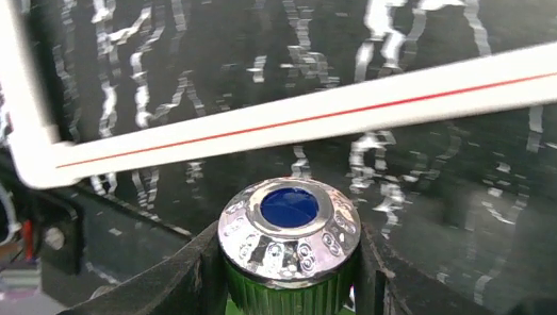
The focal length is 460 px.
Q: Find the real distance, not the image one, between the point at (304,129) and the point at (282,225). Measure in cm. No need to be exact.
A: Approx. 14 centimetres.
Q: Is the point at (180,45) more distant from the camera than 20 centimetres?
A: Yes.
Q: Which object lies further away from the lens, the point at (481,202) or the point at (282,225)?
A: The point at (481,202).
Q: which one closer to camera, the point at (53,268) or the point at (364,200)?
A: The point at (364,200).
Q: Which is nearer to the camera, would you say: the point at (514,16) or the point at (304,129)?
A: The point at (514,16).
